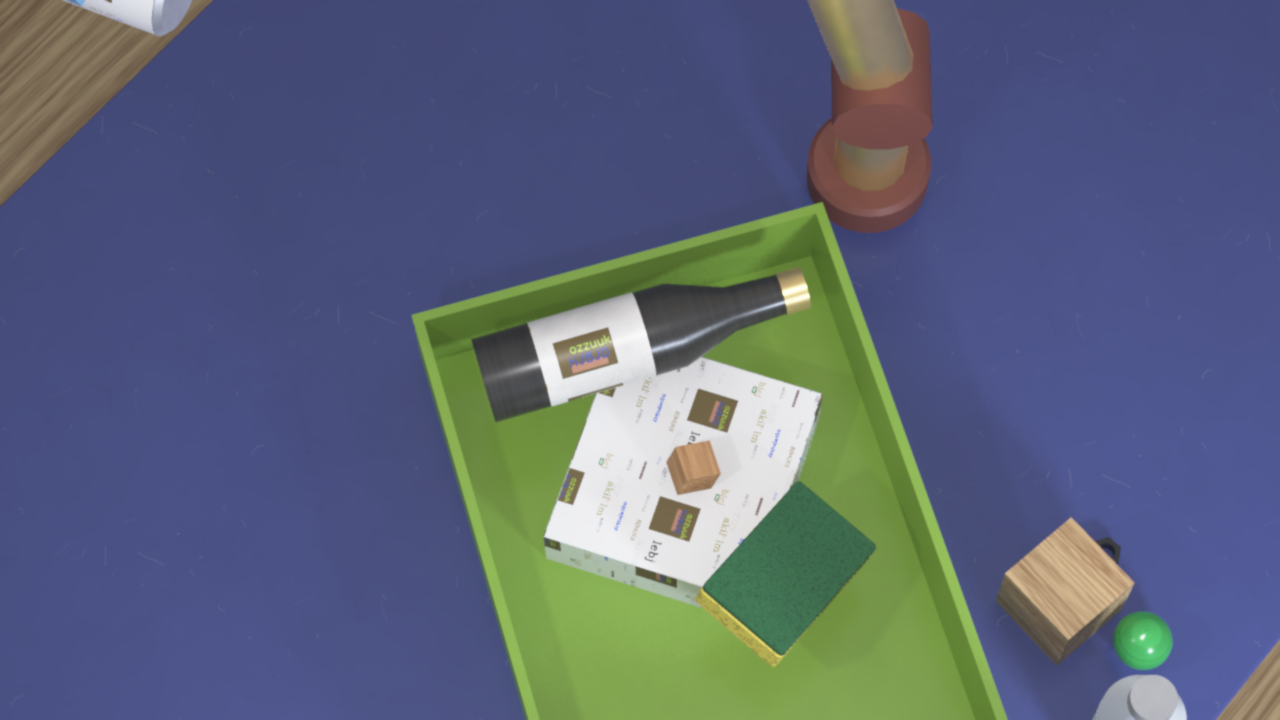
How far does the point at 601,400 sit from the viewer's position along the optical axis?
6.313ft

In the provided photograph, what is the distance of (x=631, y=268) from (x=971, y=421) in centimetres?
26.6

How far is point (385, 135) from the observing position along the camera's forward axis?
2.063 m

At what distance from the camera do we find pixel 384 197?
80.46 inches

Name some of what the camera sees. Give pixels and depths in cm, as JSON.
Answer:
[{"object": "box", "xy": [635, 490], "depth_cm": 189.8}, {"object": "block", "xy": [693, 467], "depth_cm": 187.3}]

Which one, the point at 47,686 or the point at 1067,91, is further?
the point at 1067,91

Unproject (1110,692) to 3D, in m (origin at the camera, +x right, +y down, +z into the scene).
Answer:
(0.303, 0.214, 1.782)

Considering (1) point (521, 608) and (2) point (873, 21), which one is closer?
(2) point (873, 21)

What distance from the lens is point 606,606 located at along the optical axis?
1.917m

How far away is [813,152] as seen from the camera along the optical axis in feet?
6.611

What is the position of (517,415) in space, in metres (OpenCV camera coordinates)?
(-0.084, 0.038, 1.898)

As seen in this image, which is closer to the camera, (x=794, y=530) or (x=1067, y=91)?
(x=794, y=530)

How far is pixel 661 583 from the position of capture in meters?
1.895

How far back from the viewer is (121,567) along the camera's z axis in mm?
1936

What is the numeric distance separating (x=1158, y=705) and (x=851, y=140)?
1.451 feet

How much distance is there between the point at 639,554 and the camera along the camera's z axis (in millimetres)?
1880

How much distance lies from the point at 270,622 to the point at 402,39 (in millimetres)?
465

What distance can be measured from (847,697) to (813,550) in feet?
0.369
